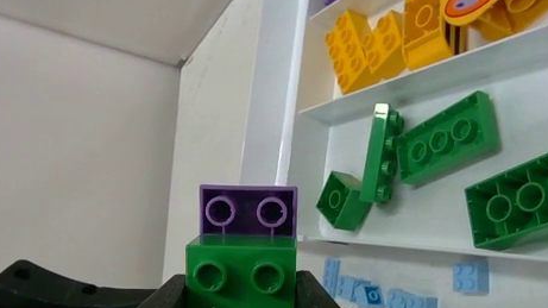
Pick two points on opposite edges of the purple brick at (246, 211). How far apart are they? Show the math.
Actual size ≈ 3.1 cm
Opposite edges: (201, 211), (296, 211)
Apparent size = 296 − 201 = 95 px
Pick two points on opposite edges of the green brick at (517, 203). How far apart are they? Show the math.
Actual size ≈ 3.5 cm
Opposite edges: (508, 170), (529, 242)
Apparent size = √((529 − 508)² + (242 − 170)²) = 75 px
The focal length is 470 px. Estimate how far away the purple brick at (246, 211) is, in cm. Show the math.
Depth = focal length × actual size / apparent size = 470 × 3.1 / 95 = 15.3 cm
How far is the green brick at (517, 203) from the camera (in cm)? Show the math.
Depth = focal length × actual size / apparent size = 470 × 3.5 / 75 = 21.9 cm
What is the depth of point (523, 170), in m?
0.214
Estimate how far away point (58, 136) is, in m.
0.848
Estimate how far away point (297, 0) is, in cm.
48.0
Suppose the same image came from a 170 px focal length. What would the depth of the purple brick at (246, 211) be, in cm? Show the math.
Depth = focal length × actual size / apparent size = 170 × 3.1 / 95 = 5.5 cm
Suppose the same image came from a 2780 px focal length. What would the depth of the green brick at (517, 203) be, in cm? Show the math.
Depth = focal length × actual size / apparent size = 2780 × 3.5 / 75 = 129.7 cm
